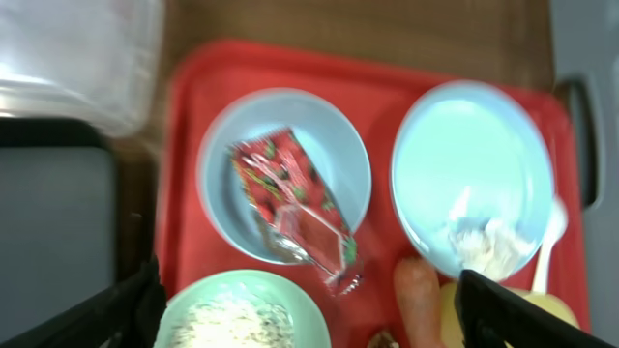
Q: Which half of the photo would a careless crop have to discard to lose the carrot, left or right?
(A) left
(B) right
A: B
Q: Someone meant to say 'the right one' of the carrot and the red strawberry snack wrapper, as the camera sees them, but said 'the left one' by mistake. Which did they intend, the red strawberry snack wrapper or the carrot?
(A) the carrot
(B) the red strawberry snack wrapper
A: A
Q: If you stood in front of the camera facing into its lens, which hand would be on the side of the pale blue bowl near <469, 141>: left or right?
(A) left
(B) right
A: A
